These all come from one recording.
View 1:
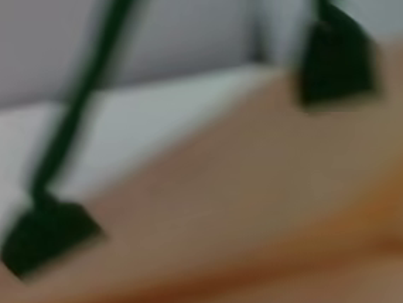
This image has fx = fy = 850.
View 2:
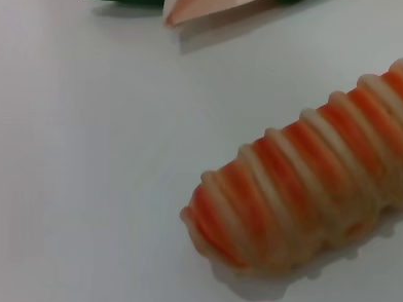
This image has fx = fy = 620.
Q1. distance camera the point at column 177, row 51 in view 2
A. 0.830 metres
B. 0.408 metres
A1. B

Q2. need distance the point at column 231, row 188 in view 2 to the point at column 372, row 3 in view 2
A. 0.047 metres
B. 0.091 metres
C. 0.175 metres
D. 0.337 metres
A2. C

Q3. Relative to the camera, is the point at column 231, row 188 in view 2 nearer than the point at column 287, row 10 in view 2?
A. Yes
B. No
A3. A

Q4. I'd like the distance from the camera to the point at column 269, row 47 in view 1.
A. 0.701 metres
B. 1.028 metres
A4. B

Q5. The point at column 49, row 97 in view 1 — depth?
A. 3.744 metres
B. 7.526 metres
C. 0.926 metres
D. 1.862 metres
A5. C

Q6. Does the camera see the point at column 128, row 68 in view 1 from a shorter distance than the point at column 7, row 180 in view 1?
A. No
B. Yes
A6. A

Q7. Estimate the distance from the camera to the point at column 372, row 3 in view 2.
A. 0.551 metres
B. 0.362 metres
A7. B

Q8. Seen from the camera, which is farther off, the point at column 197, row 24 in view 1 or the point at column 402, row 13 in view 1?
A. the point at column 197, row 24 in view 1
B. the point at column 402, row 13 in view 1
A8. A

